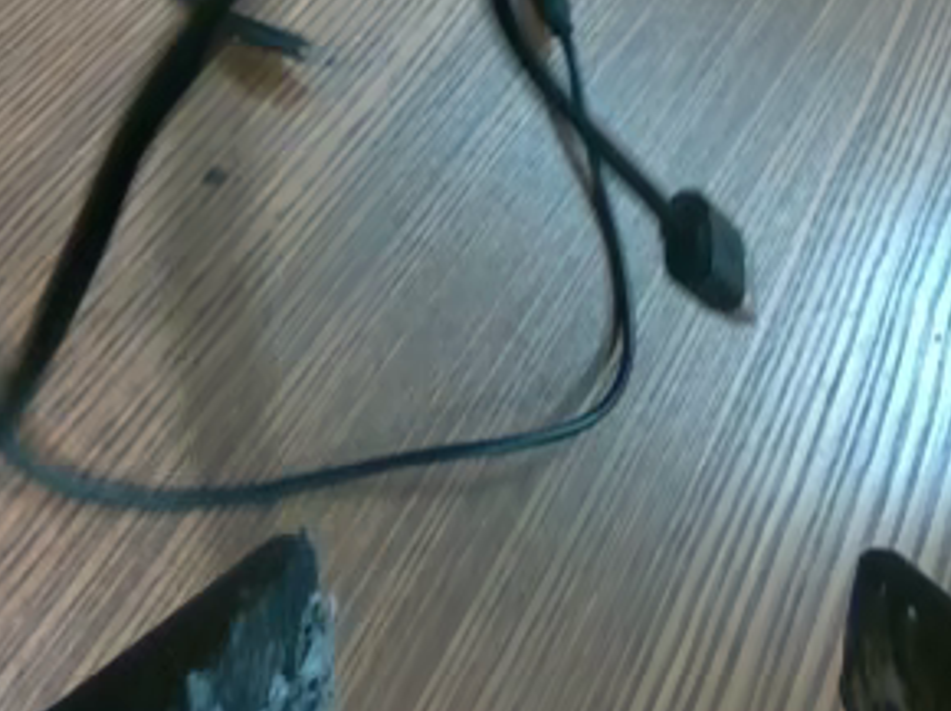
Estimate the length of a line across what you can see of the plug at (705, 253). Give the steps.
Real size ≈ 3.3 cm
Opposite edges: (705, 194), (705, 303)
Apparent size = 303 - 194 = 109 px
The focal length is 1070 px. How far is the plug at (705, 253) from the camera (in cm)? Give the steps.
Distance = focal length · real size / apparent size = 1070 · 3.3 / 109 = 32.4 cm
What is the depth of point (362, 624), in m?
0.234
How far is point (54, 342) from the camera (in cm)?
22.6
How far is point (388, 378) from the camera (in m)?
0.256
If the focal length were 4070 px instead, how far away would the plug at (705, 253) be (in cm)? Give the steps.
Distance = focal length · real size / apparent size = 4070 · 3.3 / 109 = 123.2 cm
